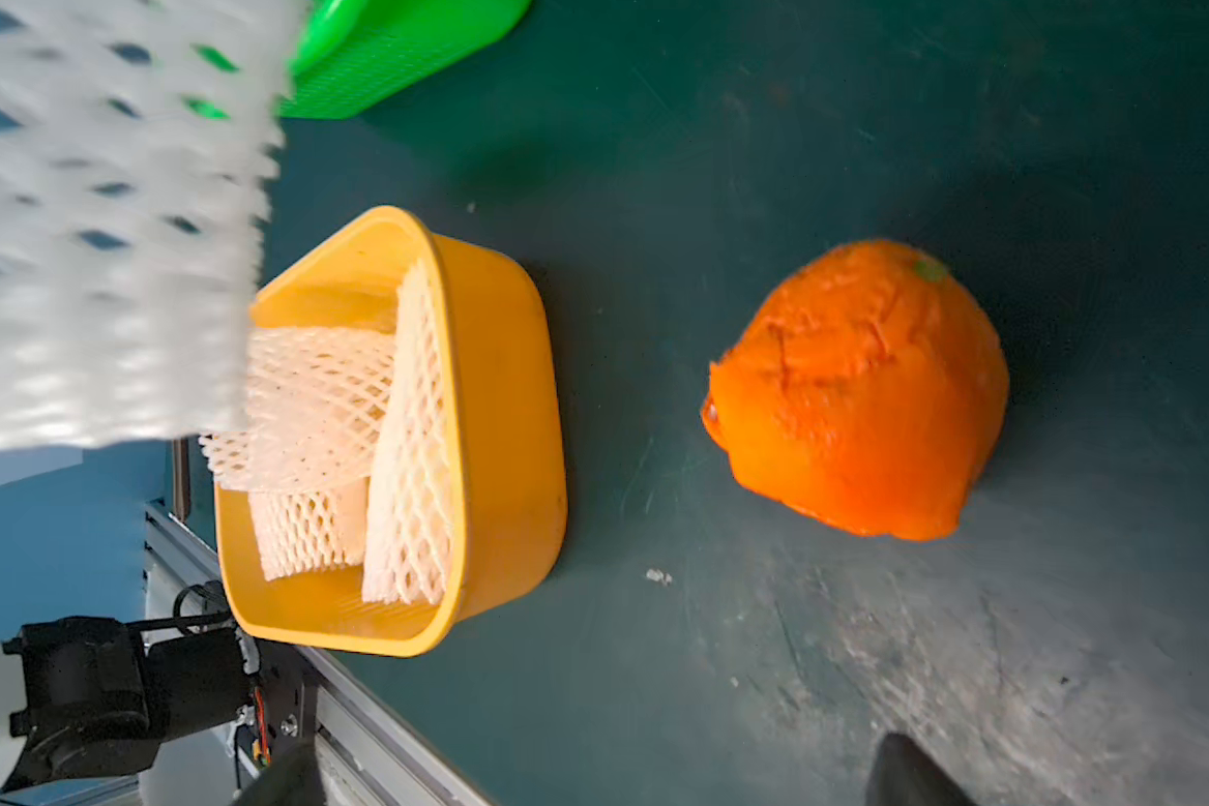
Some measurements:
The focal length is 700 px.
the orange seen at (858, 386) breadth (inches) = 2
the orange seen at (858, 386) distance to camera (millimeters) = 148
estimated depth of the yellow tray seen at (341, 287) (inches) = 14
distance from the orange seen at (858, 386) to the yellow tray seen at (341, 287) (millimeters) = 268
